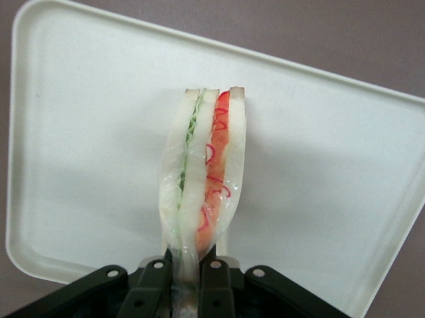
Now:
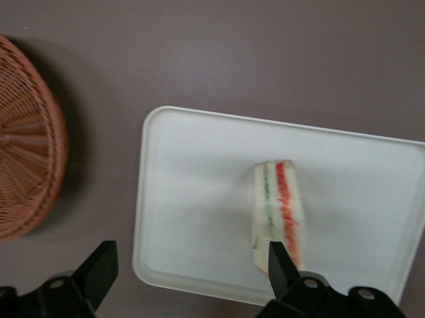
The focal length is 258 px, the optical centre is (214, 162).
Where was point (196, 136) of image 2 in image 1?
[105, 59]
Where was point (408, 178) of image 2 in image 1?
[405, 155]
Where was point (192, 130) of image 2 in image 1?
[99, 48]
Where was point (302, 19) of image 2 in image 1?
out of view
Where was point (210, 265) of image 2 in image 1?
[121, 253]
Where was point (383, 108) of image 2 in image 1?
[389, 45]
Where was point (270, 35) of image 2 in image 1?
out of view
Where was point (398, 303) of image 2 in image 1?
[363, 316]
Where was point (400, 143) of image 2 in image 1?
[404, 102]
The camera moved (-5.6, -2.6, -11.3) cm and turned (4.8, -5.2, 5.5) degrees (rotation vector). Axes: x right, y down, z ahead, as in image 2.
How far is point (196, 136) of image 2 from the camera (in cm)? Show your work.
Match in image 1: (105, 59)
Lens distortion: small
Corrected for the turn = (105, 59) rotated by (-4.8, 5.2, -5.5) degrees = (126, 95)
Disparity in x = 126 - 196 = -70 px
Pixels from centre = 126 - 214 = -88 px
Depth = (focal length * move right - pixels from centre * move ahead) / disparity = (258 * (-5.6) - (-88) * (-11.3)) / (-70) = (-1444.8 - 994.4) / (-70) = -2439.2 / (-70) = 34.8 cm
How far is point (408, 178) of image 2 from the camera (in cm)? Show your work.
Match in image 1: (405, 155)
Lens distortion: small
Corrected for the turn = (405, 155) rotated by (-4.8, 5.2, -5.5) degrees = (443, 156)
Disparity in x = 443 - 408 = 35 px
Pixels from centre = 443 - 214 = 229 px
Depth = (focal length * move right - pixels from centre * move ahead) / disparity = (258 * (-5.6) - 229 * (-11.3)) / 35 = (-1444.8 - (-2587.7)) / 35 = 1142.9 / 35 = 32.7 cm
